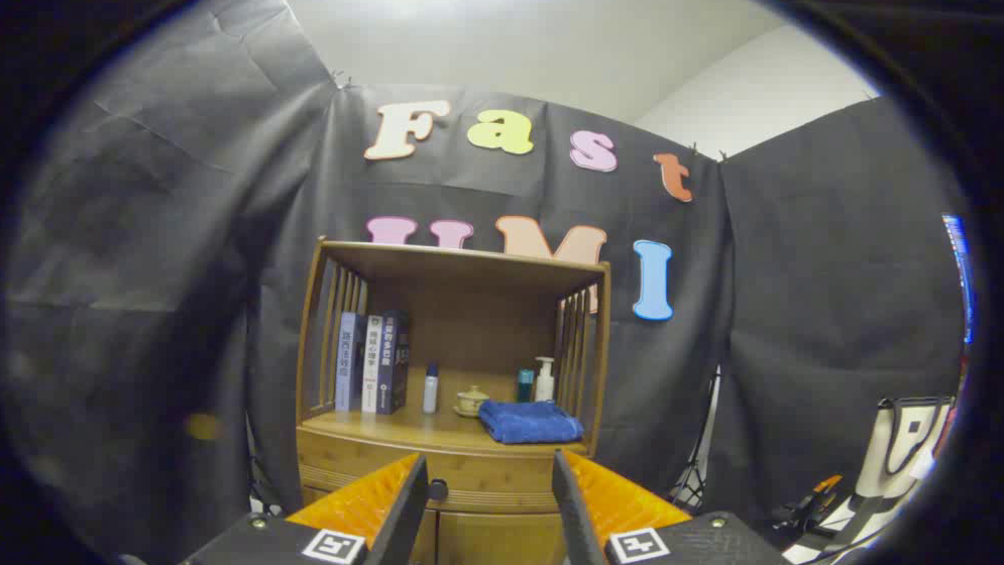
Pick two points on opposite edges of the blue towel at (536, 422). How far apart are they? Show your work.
Physical span ≈ 19.2 cm
Edges: (482, 421), (579, 423)
Span in the image = √((579 - 482)² + (423 - 421)²) = 97 px
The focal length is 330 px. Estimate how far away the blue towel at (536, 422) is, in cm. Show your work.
Depth = focal length × physical span / span in the image = 330 × 19.2 / 97 = 65.3 cm
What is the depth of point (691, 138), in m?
1.296
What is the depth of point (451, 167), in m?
0.934
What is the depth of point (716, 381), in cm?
112.8
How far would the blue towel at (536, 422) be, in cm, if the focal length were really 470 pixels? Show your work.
Depth = focal length × physical span / span in the image = 470 × 19.2 / 97 = 93.0 cm
